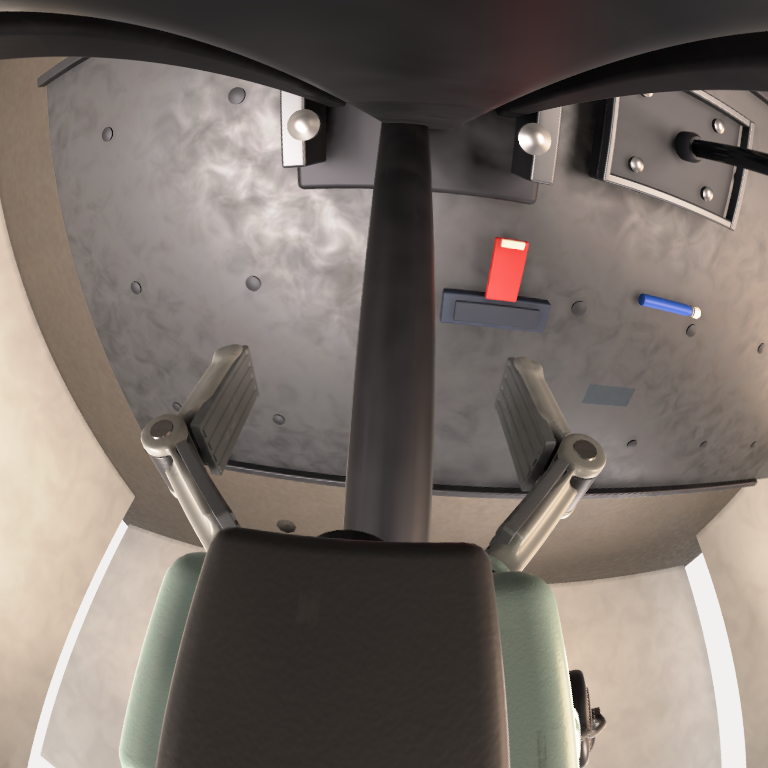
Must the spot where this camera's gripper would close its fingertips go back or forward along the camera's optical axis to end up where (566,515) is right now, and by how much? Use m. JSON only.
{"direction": "back", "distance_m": 0.037}

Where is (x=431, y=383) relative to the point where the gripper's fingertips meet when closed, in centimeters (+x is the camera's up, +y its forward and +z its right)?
(-0.3, 9.6, 3.4)

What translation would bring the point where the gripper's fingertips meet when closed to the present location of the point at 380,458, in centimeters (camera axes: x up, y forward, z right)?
(-4.6, 6.7, 0.1)

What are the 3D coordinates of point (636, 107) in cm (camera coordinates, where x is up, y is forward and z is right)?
(38.1, 30.2, 34.8)

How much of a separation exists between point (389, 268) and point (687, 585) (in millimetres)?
5334

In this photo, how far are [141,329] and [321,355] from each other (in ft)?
1.38

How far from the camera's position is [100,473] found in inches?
98.18

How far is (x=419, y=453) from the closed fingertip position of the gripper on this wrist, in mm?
89

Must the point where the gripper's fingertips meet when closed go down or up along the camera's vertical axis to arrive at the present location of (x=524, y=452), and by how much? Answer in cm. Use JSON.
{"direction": "down", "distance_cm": 2.5}

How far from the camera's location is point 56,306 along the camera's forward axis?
1630mm

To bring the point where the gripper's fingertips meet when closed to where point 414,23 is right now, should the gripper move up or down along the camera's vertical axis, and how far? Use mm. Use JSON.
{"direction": "up", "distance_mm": 62}

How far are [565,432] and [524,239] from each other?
1.584 ft

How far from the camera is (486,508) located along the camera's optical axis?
2349 mm

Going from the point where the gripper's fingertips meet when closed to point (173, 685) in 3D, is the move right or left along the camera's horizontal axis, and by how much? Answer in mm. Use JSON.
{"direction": "left", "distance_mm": 17}

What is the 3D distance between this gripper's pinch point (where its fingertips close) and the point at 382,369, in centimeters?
8.5

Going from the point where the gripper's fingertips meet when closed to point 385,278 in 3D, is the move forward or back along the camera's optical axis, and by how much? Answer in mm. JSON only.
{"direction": "forward", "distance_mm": 107}

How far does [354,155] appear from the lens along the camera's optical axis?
41.4 centimetres

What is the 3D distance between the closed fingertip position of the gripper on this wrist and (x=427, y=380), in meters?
0.10

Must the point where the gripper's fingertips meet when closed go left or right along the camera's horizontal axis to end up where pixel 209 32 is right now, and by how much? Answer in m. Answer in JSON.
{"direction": "left", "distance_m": 0.028}

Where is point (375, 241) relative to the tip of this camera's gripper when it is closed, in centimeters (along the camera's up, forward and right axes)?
(10.6, 12.5, -0.4)
